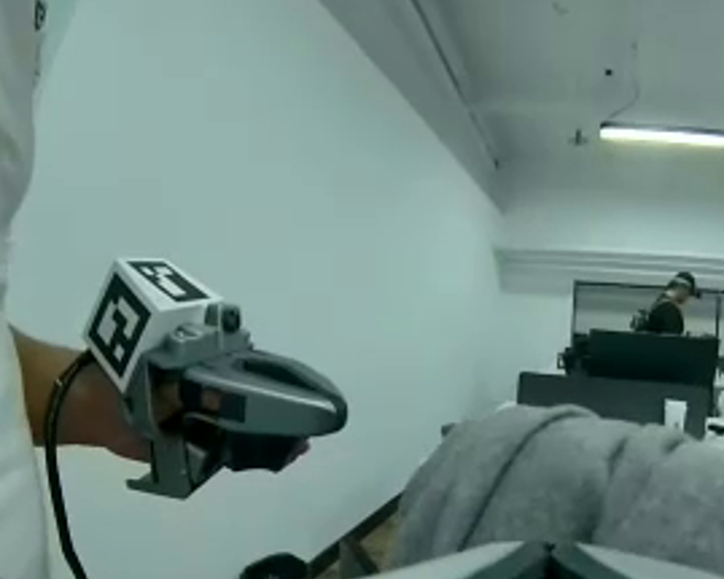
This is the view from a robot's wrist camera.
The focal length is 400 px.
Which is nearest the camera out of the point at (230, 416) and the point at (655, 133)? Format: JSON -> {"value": "point at (230, 416)"}
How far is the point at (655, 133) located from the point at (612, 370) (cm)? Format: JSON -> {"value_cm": 234.7}
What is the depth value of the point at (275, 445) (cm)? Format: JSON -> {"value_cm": 32.8}
